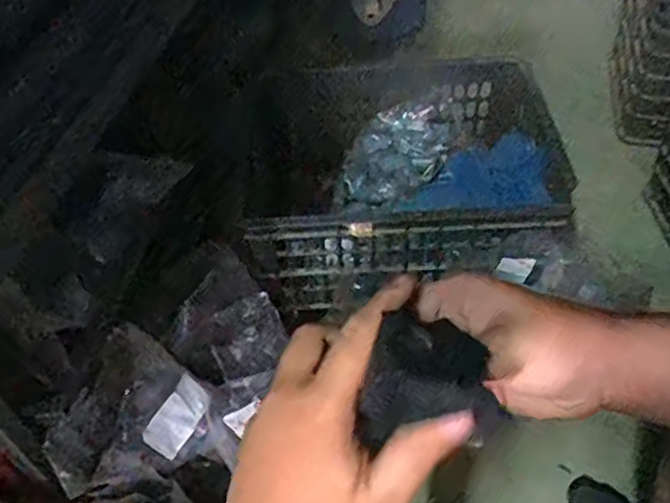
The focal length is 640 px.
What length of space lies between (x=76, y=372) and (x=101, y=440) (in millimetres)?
78

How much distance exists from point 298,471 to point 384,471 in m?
0.040

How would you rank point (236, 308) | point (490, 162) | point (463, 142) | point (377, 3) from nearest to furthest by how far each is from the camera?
point (236, 308), point (490, 162), point (463, 142), point (377, 3)

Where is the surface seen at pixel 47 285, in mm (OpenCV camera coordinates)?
(-314, 37, 716)

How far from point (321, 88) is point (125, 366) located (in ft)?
1.878

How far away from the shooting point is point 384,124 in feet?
3.581

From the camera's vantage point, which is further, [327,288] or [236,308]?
[327,288]

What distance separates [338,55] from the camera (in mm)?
1074

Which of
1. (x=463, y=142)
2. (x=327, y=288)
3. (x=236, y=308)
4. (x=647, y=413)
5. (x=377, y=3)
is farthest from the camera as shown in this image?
(x=377, y=3)

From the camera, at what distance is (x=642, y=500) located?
0.745 m

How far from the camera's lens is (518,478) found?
2.864 feet

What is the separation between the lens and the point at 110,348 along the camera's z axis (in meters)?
0.739

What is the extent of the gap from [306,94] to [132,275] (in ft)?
1.533

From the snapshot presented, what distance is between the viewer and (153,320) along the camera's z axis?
77.3cm

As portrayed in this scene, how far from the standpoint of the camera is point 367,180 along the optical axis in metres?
1.078

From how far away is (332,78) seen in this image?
1086 millimetres

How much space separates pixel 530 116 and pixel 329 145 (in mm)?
367

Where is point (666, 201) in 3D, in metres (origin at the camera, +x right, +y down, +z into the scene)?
(0.554, -0.084, 1.056)

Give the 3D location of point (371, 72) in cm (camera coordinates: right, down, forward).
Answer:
(6.2, -30.3, 108.6)

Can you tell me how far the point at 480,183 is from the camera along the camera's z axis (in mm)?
1058

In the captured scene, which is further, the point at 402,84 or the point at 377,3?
the point at 377,3

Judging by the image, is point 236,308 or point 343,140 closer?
point 236,308

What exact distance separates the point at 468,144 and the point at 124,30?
60.9 centimetres
